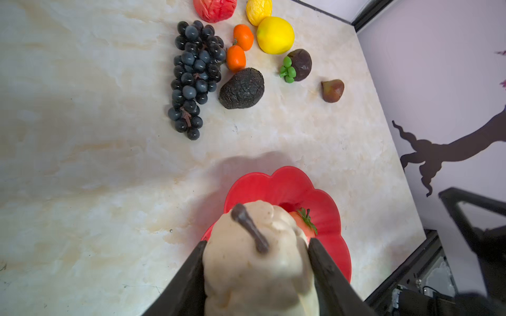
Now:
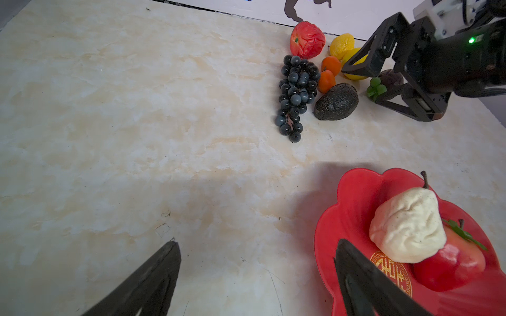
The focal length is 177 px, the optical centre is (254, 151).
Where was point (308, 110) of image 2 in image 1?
[211, 98]
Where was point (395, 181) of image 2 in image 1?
[282, 178]
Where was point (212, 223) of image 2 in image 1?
[80, 259]
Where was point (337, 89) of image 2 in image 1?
[241, 77]
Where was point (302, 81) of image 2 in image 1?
[199, 65]
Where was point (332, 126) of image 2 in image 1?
[239, 114]
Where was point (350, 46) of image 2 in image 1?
[267, 11]
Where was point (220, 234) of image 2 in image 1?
[92, 268]
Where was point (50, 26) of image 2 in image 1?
out of view
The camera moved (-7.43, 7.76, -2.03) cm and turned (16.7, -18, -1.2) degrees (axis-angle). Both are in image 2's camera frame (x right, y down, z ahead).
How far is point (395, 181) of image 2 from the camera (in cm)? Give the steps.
Same point in image 1: (282, 178)
Lens distortion: small
Without the rotation = (282, 178) rotated by (-16.7, 18, 1.2) degrees = (350, 244)
Disparity in y = 244 - 181 = 63 px
Pixels from centre = 244 - 151 = 93 px
Depth = (focal length · move down - pixels from centre · move ahead) / disparity = (177 · 7.76 - 93 · (-2.03)) / 63 = (1373.52 - (-188.79)) / 63 = 1562.31 / 63 = 24.8 cm
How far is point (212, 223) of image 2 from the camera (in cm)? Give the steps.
Same point in image 1: (80, 259)
Lens distortion: small, but non-square pixels can throw off triangulation
Depth ≈ 21.7 cm
